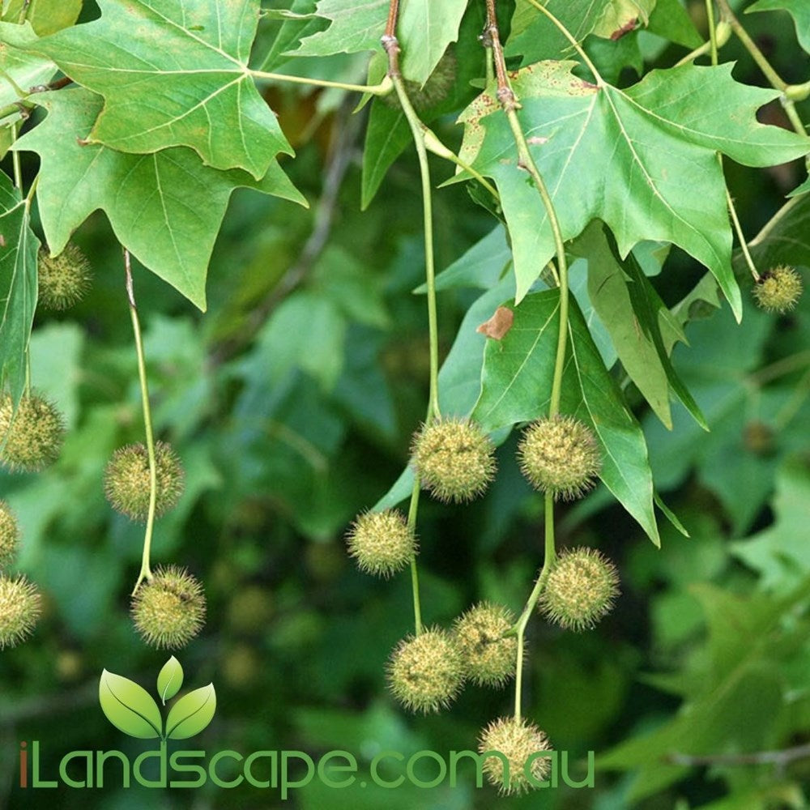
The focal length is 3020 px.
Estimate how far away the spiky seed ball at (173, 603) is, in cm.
84.5
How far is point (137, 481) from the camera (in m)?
0.868
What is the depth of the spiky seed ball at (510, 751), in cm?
80.9
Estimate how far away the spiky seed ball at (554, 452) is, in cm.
81.5
